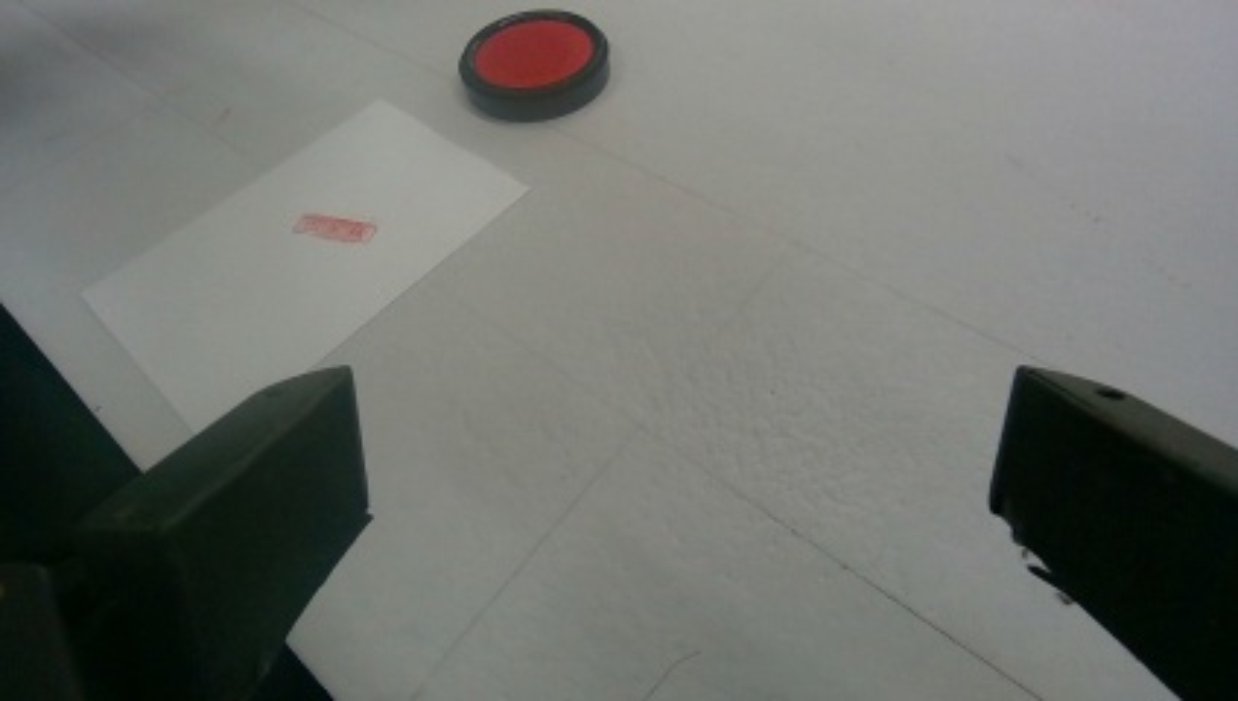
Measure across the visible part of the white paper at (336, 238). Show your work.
True size ≈ 14.8 cm
Edges: (141, 366), (468, 152)
Apparent size = √((468 - 141)² + (366 - 152)²) = 391 px
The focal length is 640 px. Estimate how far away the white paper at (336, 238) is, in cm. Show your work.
Distance from the camera = focal length × true size / apparent size = 640 × 14.8 / 391 = 24.2 cm
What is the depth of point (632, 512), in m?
0.18
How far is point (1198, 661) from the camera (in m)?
0.06
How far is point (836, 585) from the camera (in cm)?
16.6
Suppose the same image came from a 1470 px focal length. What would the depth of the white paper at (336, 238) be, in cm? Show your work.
Distance from the camera = focal length × true size / apparent size = 1470 × 14.8 / 391 = 55.6 cm
